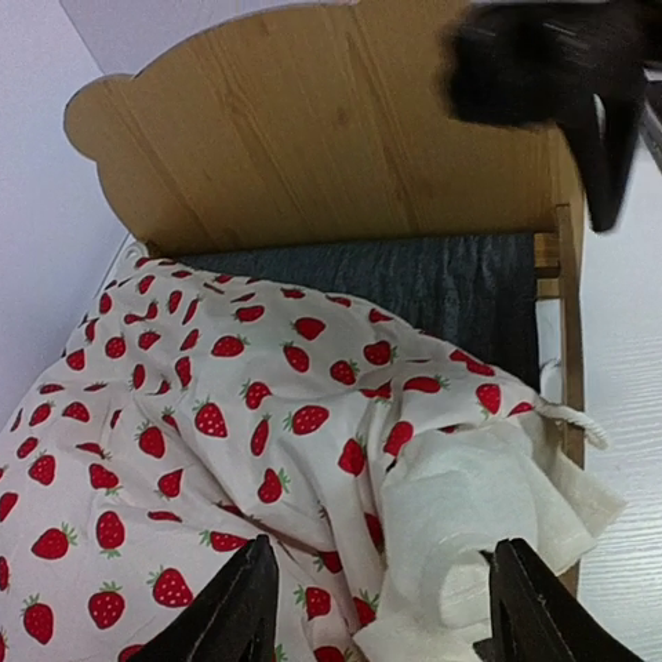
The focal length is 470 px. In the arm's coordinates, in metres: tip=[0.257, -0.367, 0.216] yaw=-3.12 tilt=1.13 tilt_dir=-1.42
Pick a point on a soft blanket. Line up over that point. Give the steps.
Soft blanket: at (168, 415)
Going straight down, the gripper lands at: (479, 609)
Gap right in the image ≈ -0.138 m
Gap up in the image ≈ 0.086 m
Image right, in the arm's axes = (cos(yaw), sin(yaw)) = (cos(-3.12), sin(-3.12)) = (-1.000, -0.022)
Image up, in the arm's axes = (-sin(yaw), cos(yaw)) = (0.022, -1.000)
Move = gap right · image right + gap up · image up = -0.138 · (-1.000, -0.022) + 0.086 · (0.022, -1.000) = (0.140, -0.083) m
Target = tip + move = (0.257, -0.367) + (0.140, -0.083) = (0.397, -0.450) m
Length of the move = √(0.140² + (-0.083)²) = 0.163 m
Lined up to begin with (within 0.02 m)? 0.163 ≥ 0.02, so no
